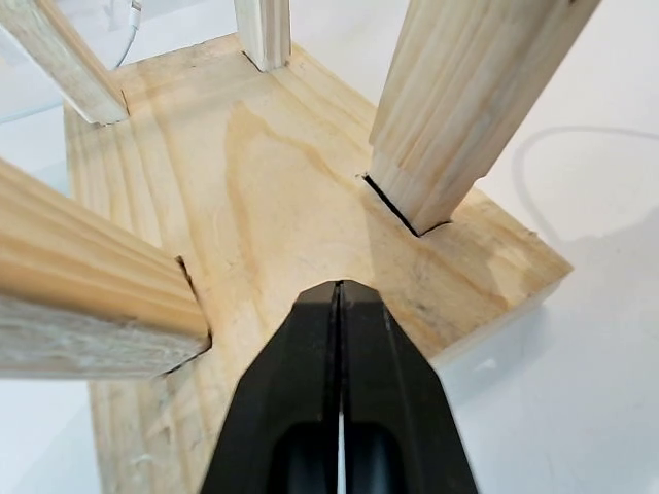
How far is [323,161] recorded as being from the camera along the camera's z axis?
5.43 inches

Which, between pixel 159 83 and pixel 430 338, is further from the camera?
pixel 159 83

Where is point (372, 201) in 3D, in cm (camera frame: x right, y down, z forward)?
(1.4, -2.7, 12.3)

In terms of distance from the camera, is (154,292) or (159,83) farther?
(159,83)

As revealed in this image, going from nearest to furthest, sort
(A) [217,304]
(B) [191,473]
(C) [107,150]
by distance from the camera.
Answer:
(B) [191,473] < (A) [217,304] < (C) [107,150]

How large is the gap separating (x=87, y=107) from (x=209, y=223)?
3.96 inches

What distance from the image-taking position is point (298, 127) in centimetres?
15.2

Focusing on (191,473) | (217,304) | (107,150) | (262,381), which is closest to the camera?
(262,381)

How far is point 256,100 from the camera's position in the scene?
165 millimetres

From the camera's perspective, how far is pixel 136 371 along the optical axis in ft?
0.289

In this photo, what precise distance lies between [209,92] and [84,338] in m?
0.151

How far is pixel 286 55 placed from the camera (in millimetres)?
182

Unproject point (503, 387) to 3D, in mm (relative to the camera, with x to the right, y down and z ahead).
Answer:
(57, 40, 107)

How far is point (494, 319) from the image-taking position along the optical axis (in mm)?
97

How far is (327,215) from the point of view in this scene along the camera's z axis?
0.402 ft

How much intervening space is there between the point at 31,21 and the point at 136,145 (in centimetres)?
6.0

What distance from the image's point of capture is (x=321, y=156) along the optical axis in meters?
0.139

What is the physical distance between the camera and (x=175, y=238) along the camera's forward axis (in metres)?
0.123

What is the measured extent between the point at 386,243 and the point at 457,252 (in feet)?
0.081

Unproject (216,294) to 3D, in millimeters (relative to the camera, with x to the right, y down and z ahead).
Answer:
(-42, 9, 109)

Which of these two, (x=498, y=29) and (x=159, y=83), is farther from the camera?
(x=159, y=83)
